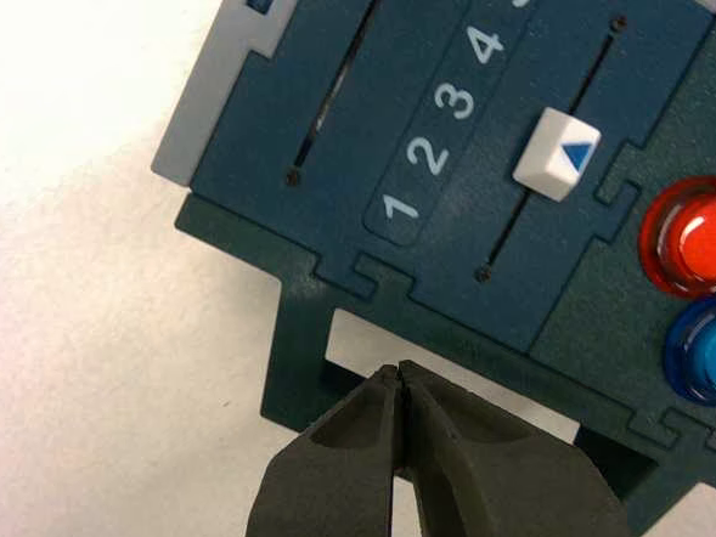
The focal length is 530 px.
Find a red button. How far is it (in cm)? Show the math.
Location: (703, 224)
Opposite edges: (700, 177), (700, 294)
Apparent size = 294 − 177 = 117 px
True size ≈ 3.1 cm
Distance = focal length × true size / apparent size = 530 × 3.1 / 117 = 14.0 cm
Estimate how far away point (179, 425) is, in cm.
23.2
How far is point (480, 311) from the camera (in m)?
0.144
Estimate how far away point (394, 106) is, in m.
0.133
